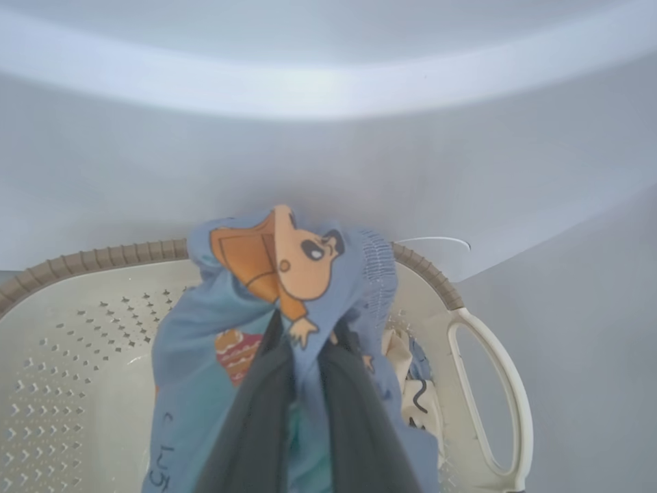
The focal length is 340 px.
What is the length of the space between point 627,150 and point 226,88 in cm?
20.8

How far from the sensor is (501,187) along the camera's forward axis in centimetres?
20.6

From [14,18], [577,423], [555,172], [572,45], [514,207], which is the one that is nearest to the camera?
[14,18]

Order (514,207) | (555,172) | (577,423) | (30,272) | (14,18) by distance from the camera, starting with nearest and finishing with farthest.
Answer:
(14,18) < (30,272) < (555,172) < (514,207) < (577,423)

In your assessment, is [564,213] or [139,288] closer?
[139,288]

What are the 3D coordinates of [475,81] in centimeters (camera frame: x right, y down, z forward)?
(6.2, -6.9, 14.4)

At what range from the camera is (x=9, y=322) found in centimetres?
15.7

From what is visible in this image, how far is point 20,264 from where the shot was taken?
241 mm

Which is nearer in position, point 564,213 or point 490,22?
point 490,22

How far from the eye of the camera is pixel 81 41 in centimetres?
11.9

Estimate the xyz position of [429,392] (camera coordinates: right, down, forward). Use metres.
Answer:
(0.075, 0.109, 0.244)

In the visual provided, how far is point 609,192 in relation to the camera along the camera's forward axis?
22.2cm

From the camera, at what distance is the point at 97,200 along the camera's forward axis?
18.1cm

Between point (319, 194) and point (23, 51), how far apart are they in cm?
13.8

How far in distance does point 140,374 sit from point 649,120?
37.6cm

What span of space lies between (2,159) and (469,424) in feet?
1.00

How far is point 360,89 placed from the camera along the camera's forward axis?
0.15 meters

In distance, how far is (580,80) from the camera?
0.14 metres

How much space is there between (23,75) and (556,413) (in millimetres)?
539

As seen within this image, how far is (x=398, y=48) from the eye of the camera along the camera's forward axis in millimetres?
138

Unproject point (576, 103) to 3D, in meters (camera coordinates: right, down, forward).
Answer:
(0.109, -0.063, 0.150)

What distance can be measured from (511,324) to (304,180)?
371 mm
